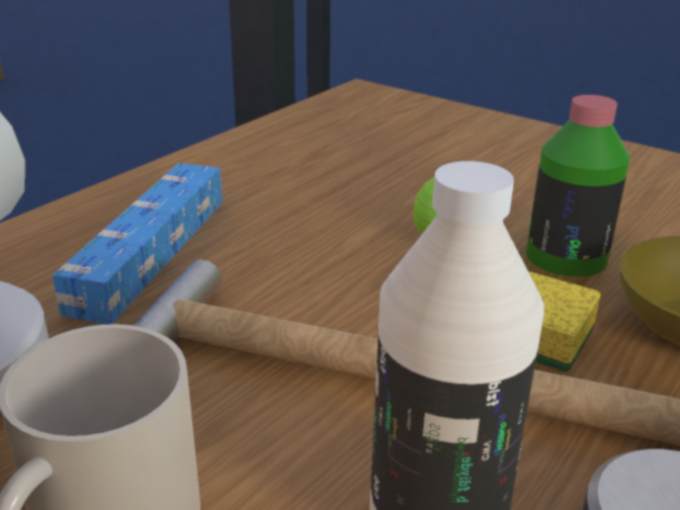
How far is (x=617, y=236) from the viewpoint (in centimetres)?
66.3

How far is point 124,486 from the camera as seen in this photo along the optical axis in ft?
1.099

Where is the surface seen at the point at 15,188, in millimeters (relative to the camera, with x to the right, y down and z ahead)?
(-192, -39, 458)

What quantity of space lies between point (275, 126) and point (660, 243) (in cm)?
44.3

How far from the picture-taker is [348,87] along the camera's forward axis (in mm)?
996

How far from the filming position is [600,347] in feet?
1.734

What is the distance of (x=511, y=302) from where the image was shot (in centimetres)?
31.4

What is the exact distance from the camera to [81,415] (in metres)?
0.404

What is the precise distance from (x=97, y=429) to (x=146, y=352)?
0.060 meters

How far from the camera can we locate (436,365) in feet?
1.040

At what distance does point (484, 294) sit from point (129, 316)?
316 mm

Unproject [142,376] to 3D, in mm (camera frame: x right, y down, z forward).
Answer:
(-101, 62, 398)

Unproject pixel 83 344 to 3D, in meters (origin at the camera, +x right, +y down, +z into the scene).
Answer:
(-0.127, 0.044, 0.386)

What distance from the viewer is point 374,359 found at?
0.479 meters

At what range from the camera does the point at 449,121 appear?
0.892 m
